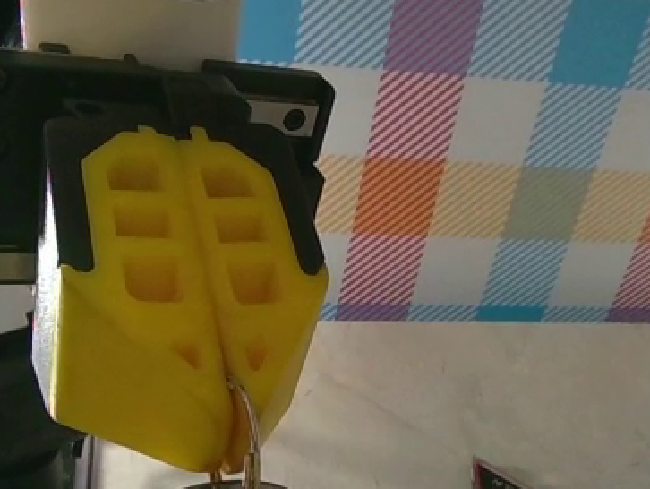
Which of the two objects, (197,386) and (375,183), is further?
(375,183)

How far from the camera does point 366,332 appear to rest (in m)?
0.737

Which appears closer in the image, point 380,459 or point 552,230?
point 380,459

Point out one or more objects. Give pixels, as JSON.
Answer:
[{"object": "keyring", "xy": [244, 439]}]

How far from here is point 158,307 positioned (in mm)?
114

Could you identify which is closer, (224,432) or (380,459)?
(224,432)

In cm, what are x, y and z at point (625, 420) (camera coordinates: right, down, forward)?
(27.3, 16.2, 66.9)

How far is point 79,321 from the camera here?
4.35 inches

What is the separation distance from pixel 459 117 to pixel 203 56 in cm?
59.5

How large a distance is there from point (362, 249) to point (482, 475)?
298 mm

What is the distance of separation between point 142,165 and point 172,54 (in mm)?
48

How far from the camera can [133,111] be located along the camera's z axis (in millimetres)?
150

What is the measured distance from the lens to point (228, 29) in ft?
0.560

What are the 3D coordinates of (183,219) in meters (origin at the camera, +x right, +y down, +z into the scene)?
(-0.026, -0.005, 0.128)

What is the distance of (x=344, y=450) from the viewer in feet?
1.855

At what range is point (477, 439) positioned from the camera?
0.606 metres

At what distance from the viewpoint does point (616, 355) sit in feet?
2.536

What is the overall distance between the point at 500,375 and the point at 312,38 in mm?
368
